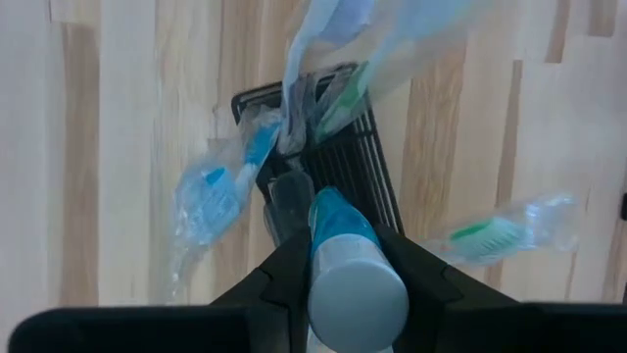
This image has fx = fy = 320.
1. distance from camera to the white cap near column 358, row 300 (mm)?
68
2. Camera-to-teal toothpaste tube near column 337, row 230 range (mm)?
89
3. Is the camera closer to the spot at column 472, row 34 than to the spot at column 345, row 221? Write 1 for yes and 0 for no.
0
4. please estimate depth for the spot at column 120, row 120
In mm, please.
266
5. What's the z-distance of the spot at column 122, row 122 from the camera (mm)?
267
